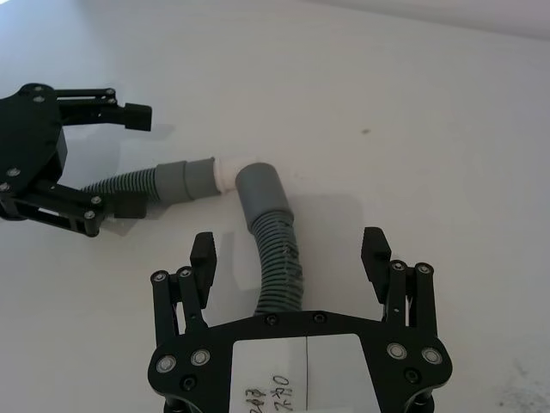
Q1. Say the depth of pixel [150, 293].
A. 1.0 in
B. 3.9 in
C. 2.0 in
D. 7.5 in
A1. D.

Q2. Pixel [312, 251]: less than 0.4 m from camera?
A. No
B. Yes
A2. B.

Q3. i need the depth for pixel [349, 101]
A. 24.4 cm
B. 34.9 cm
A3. A.

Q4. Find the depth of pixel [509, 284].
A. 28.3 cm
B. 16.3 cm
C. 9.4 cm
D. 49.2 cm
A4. B.

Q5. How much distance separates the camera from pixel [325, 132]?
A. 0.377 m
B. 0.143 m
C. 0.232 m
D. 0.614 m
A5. C.

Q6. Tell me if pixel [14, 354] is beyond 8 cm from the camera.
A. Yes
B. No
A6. A.

